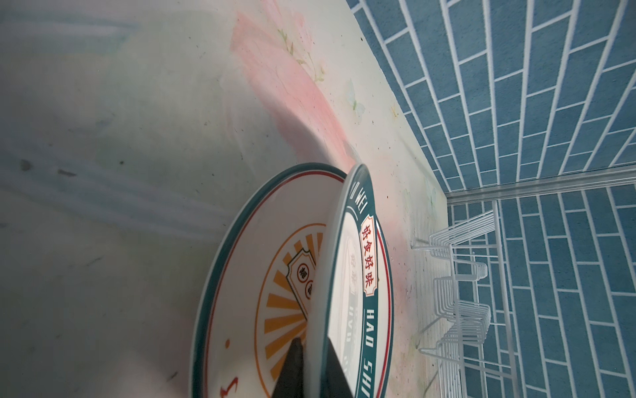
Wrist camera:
Need depth of pixel x=63, y=239 from the camera.
=> 3.0 inches
I need the actual distance from pixel x=275, y=287 to pixel x=384, y=364, not the on-screen one.
=> 5.3 inches
Which one is farther, camera-wise: pixel x=500, y=298 or pixel x=384, y=364?
=> Pixel x=500, y=298
